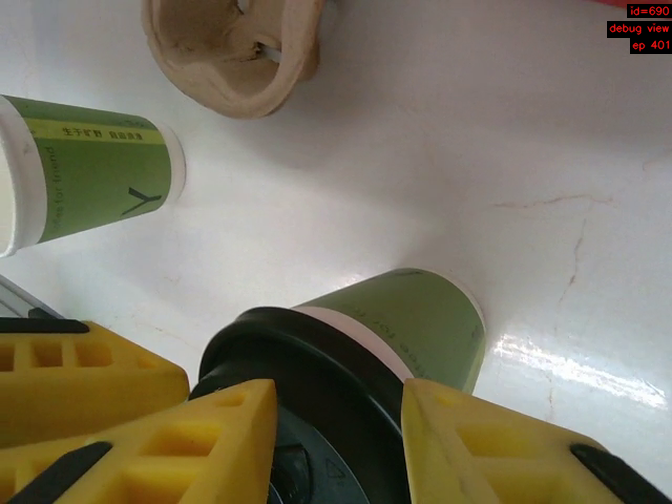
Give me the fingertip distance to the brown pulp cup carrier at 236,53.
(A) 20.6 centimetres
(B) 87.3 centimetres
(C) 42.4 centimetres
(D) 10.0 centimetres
A
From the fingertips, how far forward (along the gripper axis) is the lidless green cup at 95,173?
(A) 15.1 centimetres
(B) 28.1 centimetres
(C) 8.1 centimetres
A
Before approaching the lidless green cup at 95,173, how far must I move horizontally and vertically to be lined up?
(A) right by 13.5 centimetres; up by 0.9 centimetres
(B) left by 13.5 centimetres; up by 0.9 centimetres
B
